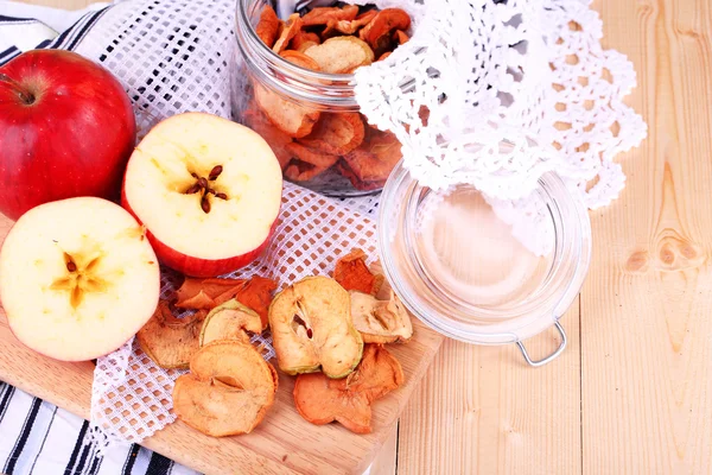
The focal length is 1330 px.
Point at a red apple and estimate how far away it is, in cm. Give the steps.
Pixel: (204, 192)
Endpoints: (164, 120), (243, 265)
Size in pixels = √((243 - 164)² + (265 - 120)²) = 165 px
True size ≈ 7.8 cm
Distance = focal length · true size / size in pixels = 1330 · 7.8 / 165 = 62.9 cm
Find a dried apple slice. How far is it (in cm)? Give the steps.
Pixel: (349, 391)
Endpoints: (299, 413), (401, 368)
Size in pixels = √((401 - 299)² + (413 - 368)²) = 111 px
True size ≈ 5.1 cm
Distance = focal length · true size / size in pixels = 1330 · 5.1 / 111 = 61.1 cm
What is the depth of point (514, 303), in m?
0.655
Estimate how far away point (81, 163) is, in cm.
62.7
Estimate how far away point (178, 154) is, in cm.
63.1
